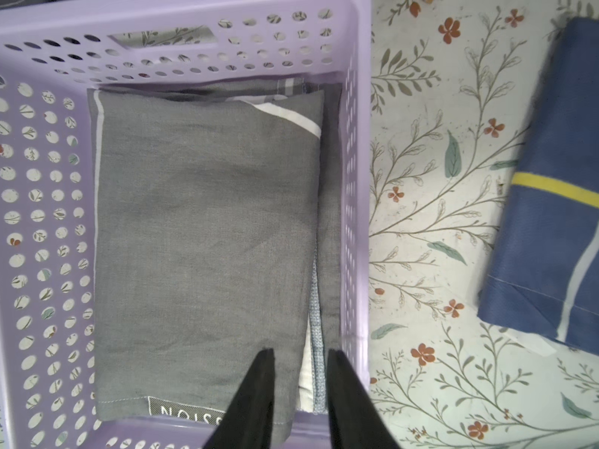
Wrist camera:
Input: Along the direction of approach, how far does the plain grey cloth seen at [204, 233] lie ahead of the tips, in centimetres?
Output: 10.3
Input: aligned with the plain grey cloth seen at [204, 233] within 5cm? Reply YES or NO.
Output: NO
